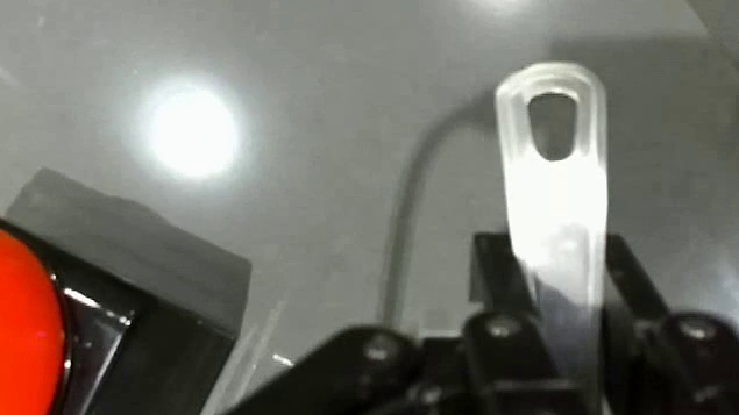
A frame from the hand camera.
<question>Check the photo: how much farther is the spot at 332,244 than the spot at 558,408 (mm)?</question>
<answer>Something like 240 mm.</answer>
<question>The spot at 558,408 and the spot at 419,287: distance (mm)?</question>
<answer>About 226 mm, straight-line.</answer>
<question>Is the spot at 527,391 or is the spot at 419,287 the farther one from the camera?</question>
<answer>That would be the spot at 419,287.</answer>
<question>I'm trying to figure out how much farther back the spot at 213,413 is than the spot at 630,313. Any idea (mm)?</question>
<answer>by 181 mm</answer>
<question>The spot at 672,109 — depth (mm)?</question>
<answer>I'd estimate 324 mm.</answer>
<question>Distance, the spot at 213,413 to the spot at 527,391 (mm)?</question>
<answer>I get 238 mm.</answer>
